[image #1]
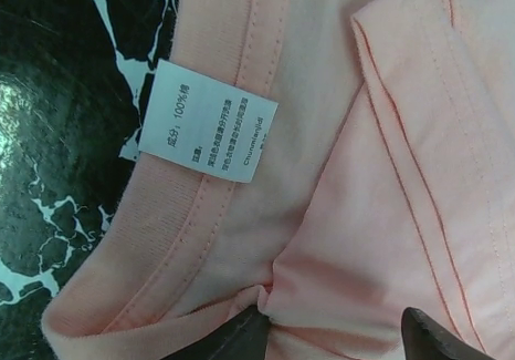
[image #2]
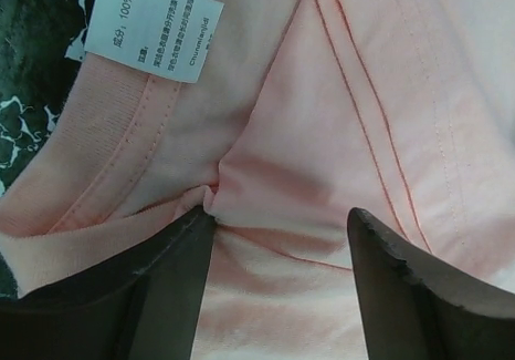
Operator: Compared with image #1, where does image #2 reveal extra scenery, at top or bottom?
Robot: bottom
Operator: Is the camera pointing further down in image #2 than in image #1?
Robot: yes
